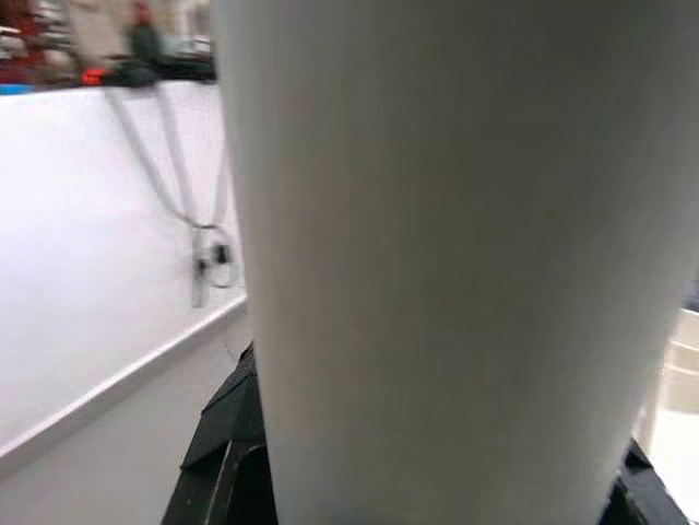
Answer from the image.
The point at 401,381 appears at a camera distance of 48 millimetres.
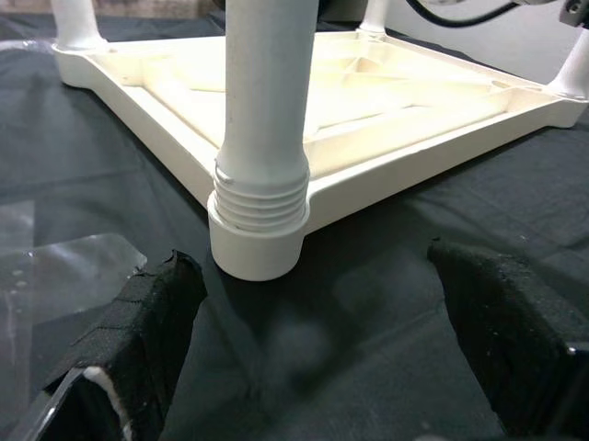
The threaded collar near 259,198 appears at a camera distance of 154 millimetres.
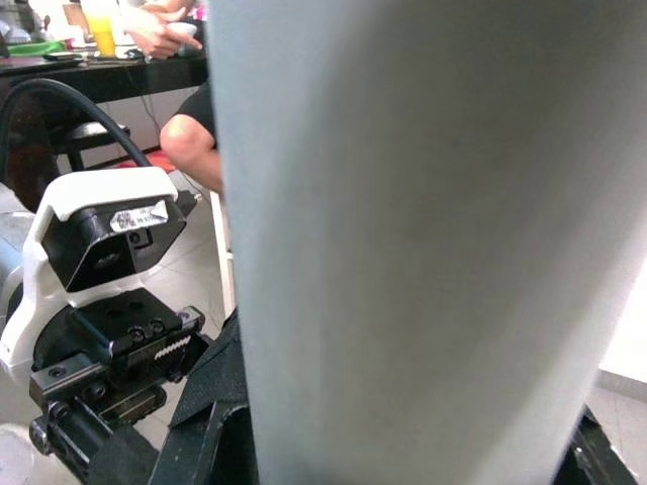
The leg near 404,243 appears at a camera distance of 48 millimetres.
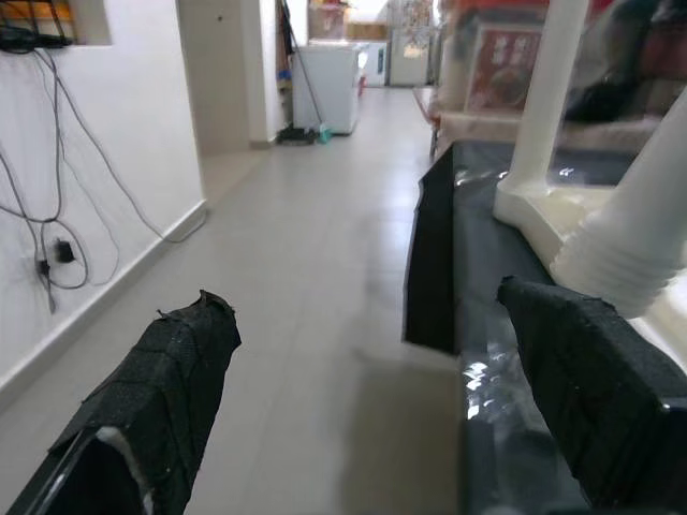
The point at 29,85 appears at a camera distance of 1020 millimetres.
